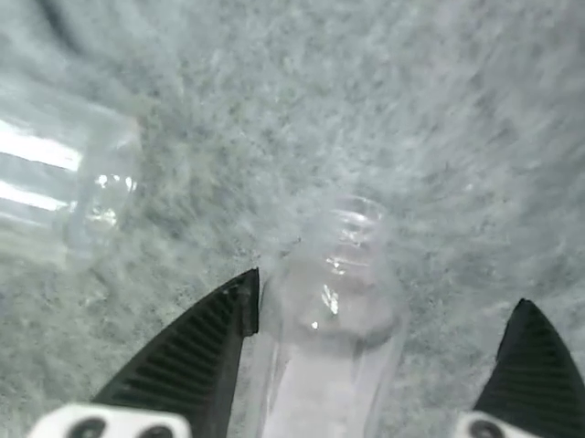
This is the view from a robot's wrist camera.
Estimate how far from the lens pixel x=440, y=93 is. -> Around 11.4 centimeters.
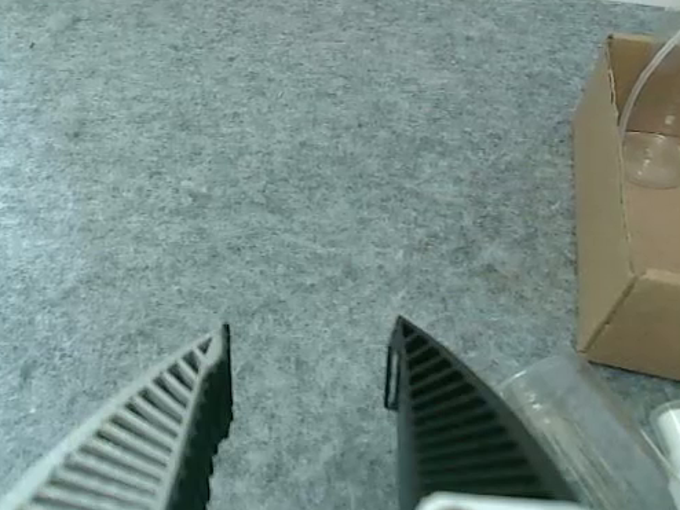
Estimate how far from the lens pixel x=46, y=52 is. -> Around 34.5 centimeters.
